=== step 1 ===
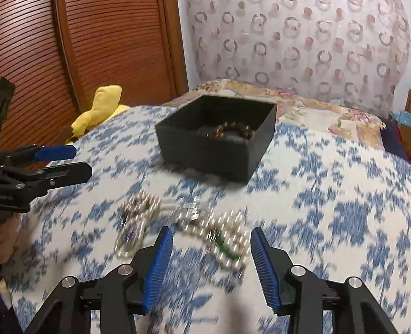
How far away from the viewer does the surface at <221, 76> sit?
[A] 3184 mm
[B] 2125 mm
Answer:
B
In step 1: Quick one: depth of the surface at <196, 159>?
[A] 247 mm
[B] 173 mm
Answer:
A
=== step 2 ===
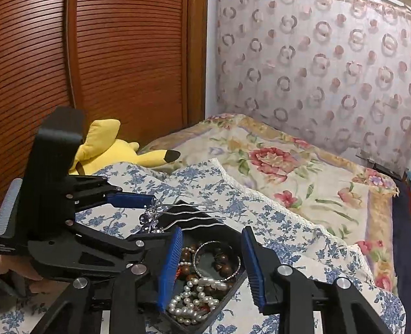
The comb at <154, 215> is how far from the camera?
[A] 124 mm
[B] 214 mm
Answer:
B
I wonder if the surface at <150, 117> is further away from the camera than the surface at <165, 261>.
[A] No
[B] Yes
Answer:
B
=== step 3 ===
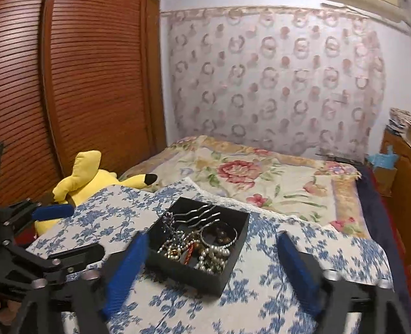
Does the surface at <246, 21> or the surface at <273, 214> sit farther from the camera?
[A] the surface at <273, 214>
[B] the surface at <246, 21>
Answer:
B
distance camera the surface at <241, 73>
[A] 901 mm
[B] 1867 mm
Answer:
B
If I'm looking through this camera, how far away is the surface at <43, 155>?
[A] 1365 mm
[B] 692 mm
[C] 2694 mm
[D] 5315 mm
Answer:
B
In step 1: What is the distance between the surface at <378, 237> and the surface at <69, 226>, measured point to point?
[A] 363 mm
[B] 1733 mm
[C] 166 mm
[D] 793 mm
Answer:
A
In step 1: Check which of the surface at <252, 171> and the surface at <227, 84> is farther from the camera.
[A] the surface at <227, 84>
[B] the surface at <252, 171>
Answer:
A
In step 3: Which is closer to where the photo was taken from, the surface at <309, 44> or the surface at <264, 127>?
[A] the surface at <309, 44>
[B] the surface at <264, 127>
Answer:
A
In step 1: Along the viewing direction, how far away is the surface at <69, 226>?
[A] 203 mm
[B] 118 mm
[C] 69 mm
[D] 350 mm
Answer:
A
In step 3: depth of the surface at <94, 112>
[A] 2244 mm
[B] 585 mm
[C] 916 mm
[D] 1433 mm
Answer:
C
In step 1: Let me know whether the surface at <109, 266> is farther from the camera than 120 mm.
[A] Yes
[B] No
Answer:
A
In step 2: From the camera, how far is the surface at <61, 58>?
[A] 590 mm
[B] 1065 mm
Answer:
A
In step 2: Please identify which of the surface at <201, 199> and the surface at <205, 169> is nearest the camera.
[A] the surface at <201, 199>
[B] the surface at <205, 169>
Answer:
A
